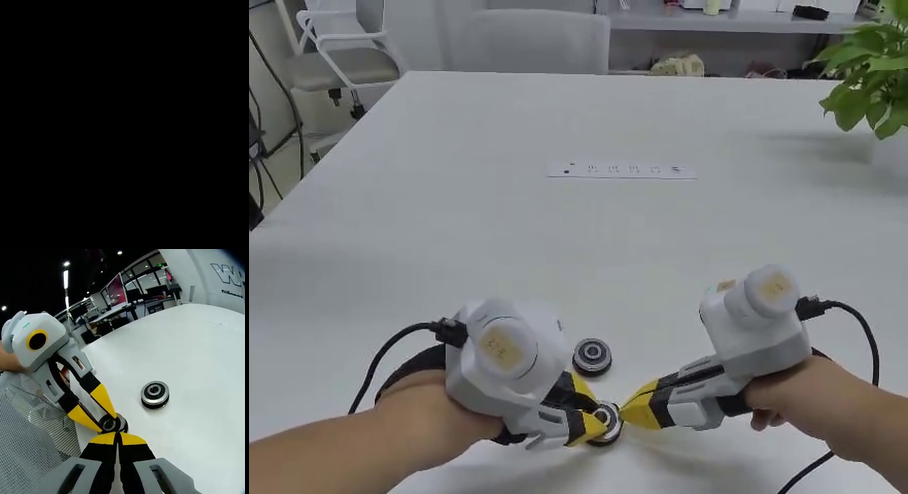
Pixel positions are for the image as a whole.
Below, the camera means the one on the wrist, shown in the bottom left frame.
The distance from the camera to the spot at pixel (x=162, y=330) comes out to 349 mm.
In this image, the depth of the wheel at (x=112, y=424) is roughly 128 mm.
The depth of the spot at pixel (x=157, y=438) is 109 mm.
